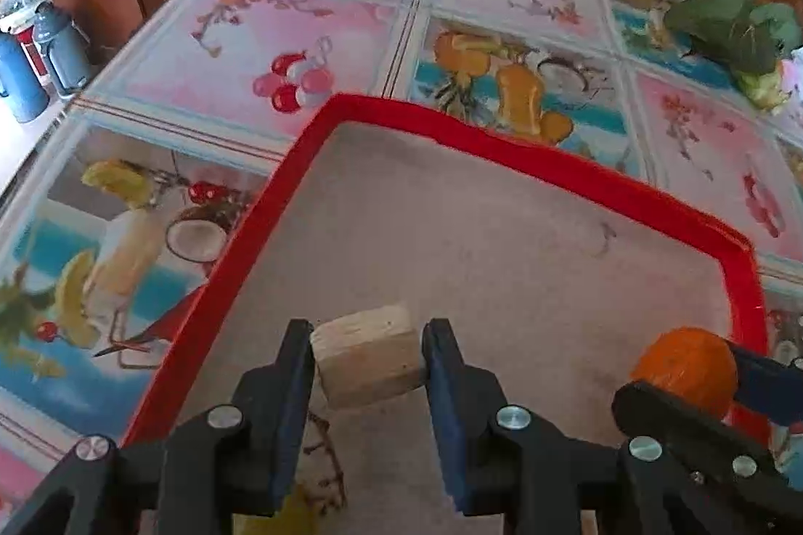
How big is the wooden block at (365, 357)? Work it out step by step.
Actual size ≈ 2.4 cm
Edges: (319, 371), (418, 342)
Size in pixels = √((418 − 319)² + (371 − 342)²) = 103 px
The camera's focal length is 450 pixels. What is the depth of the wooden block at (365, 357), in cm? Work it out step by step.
Depth = focal length × actual size ÷ size in pixels = 450 × 2.4 ÷ 103 = 10.5 cm
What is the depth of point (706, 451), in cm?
7.3
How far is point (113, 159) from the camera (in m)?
0.175
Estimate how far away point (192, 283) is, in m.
0.154
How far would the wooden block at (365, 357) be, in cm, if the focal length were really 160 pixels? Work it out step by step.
Depth = focal length × actual size ÷ size in pixels = 160 × 2.4 ÷ 103 = 3.7 cm
